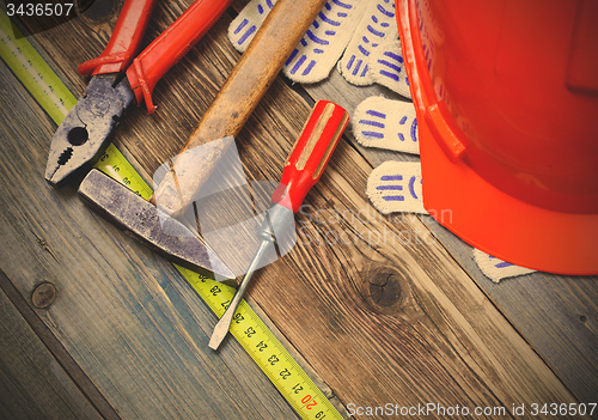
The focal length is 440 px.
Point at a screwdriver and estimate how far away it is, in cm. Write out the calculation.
Location: (291, 192)
Edges: (212, 347), (336, 105)
Size in the image = sqrt((336 - 212)^2 + (347 - 105)^2) = 272 px
Physical size ≈ 15.0 cm
Depth = focal length * physical size / size in the image = 440 * 15.0 / 272 = 24.3 cm
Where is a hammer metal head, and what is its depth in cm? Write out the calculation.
Location: (151, 225)
Edges: (83, 181), (233, 281)
Size in the image = sqrt((233 - 83)^2 + (281 - 181)^2) = 180 px
Physical size ≈ 9.8 cm
Depth = focal length * physical size / size in the image = 440 * 9.8 / 180 = 24.0 cm
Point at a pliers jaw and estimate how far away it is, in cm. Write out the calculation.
Location: (89, 127)
Edges: (50, 182), (124, 78)
Size in the image = sqrt((124 - 50)^2 + (182 - 78)^2) = 128 px
Physical size ≈ 7.0 cm
Depth = focal length * physical size / size in the image = 440 * 7.0 / 128 = 24.1 cm
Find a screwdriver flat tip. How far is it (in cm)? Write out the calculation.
Location: (220, 330)
Edges: (212, 348), (231, 311)
Size in the image = sqrt((231 - 212)^2 + (348 - 311)^2) = 42 px
Physical size ≈ 2.3 cm
Depth = focal length * physical size / size in the image = 440 * 2.3 / 42 = 24.1 cm
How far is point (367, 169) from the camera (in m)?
0.28
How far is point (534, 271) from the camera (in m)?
0.27
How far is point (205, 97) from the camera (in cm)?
27.3
